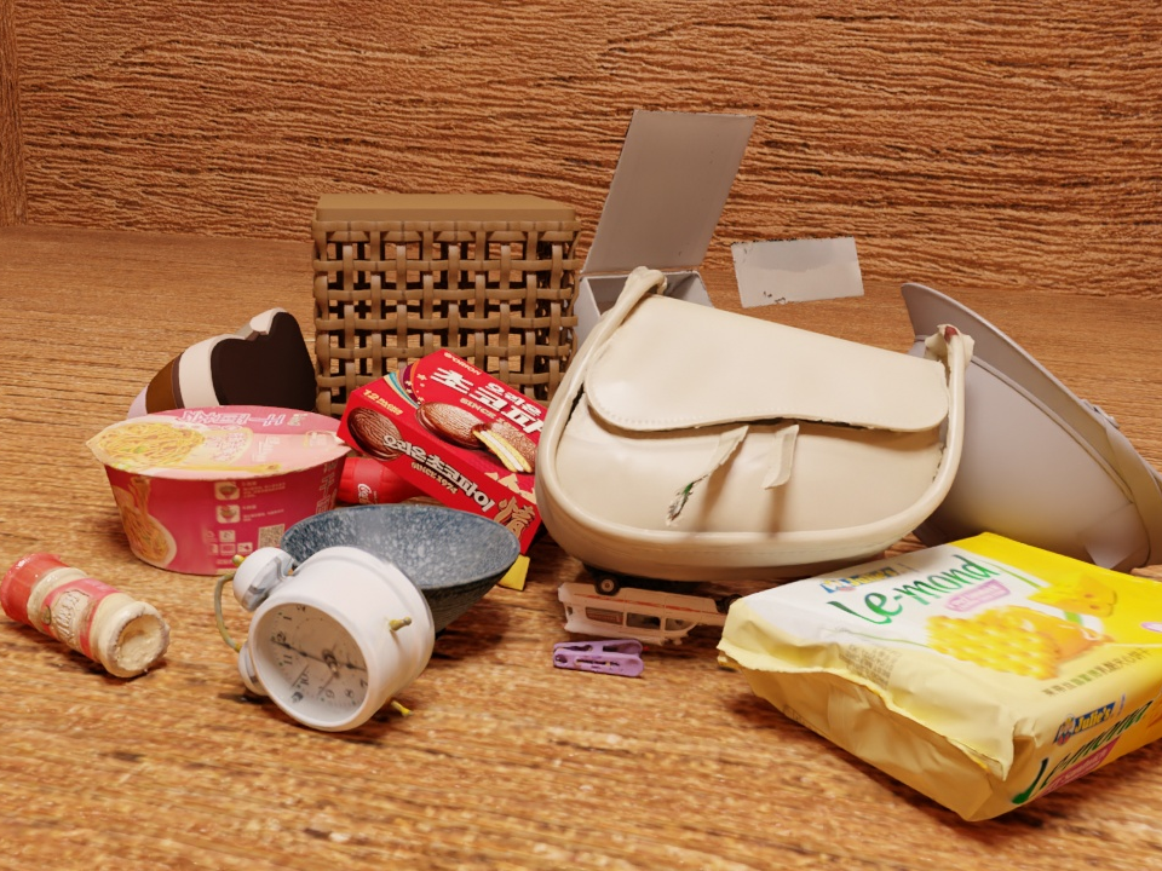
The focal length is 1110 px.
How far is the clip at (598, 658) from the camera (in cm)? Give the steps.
Edges: (552, 657), (642, 661)
True size ≈ 5.0 cm
Apparent size = sqrt((642 - 552)^2 + (661 - 657)^2) = 90 px
Depth = focal length * true size / apparent size = 1110 * 5.0 / 90 = 61.7 cm
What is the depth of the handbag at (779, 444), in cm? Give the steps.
Edges: (541, 428), (965, 428)
True size ≈ 23.4 cm
Apparent size = 965 - 541 = 424 px
Depth = focal length * true size / apparent size = 1110 * 23.4 / 424 = 61.3 cm
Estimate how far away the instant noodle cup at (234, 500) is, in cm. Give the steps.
Edges: (89, 449), (349, 449)
True size ≈ 18.1 cm
Apparent size = 349 - 89 = 260 px
Depth = focal length * true size / apparent size = 1110 * 18.1 / 260 = 77.3 cm
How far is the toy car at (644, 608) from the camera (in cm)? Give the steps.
Edges: (557, 598), (724, 622)
True size ≈ 9.6 cm
Apparent size = sqrt((724 - 557)^2 + (622 - 598)^2) = 169 px
Depth = focal length * true size / apparent size = 1110 * 9.6 / 169 = 63.1 cm
